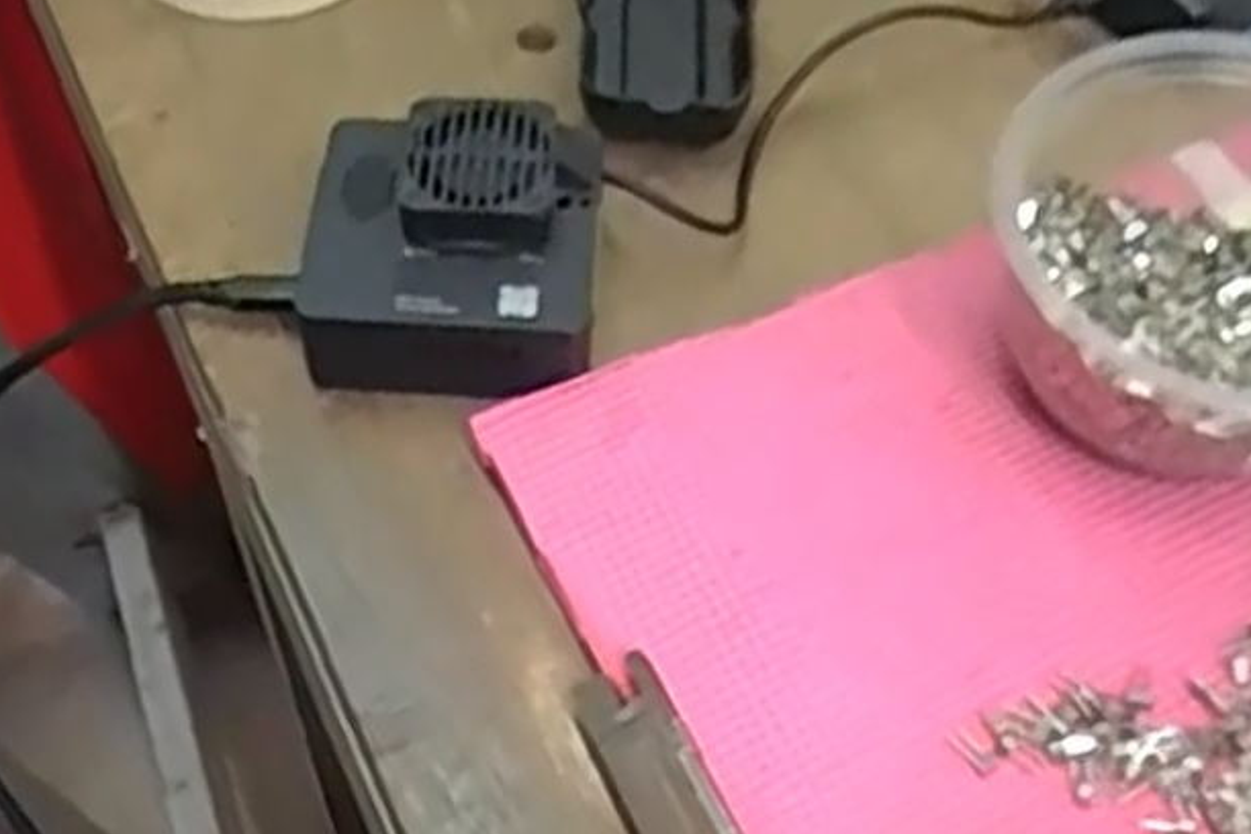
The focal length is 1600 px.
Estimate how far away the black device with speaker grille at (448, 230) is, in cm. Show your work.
Edge pixels: (301, 253), (595, 251)
Physical size ≈ 8.0 cm
Size in the image = √((595 − 301)² + (253 − 251)²) = 294 px
Depth = focal length × physical size ÷ size in the image = 1600 × 8.0 ÷ 294 = 43.5 cm
